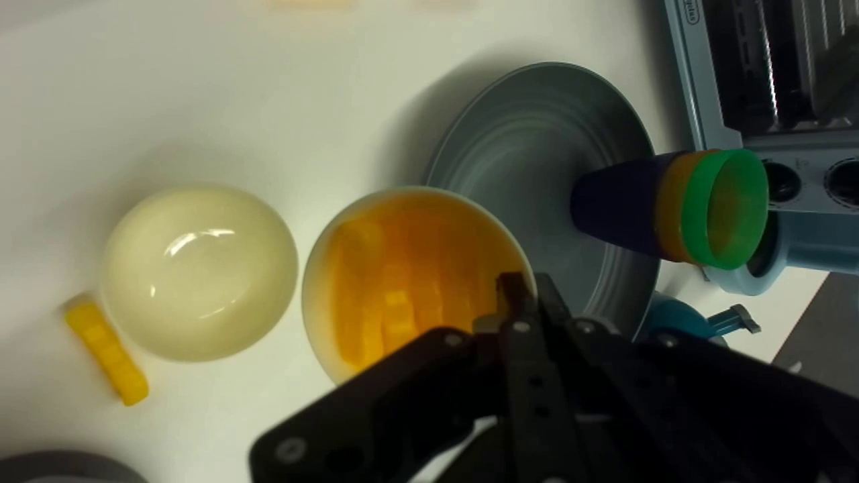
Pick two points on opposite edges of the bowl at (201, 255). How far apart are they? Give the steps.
Real size ~ 8.0 cm
Edges: (198, 186), (198, 361)
Size in pixels = 361 - 186 = 175 px
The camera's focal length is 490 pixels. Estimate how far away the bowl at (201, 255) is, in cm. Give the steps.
Distance from the camera = focal length * real size / size in pixels = 490 * 8.0 / 175 = 22.4 cm
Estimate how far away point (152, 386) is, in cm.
24.8
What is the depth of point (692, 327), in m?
0.42
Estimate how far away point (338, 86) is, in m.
0.28
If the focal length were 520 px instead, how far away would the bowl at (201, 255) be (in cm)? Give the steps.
Distance from the camera = focal length * real size / size in pixels = 520 * 8.0 / 175 = 23.8 cm
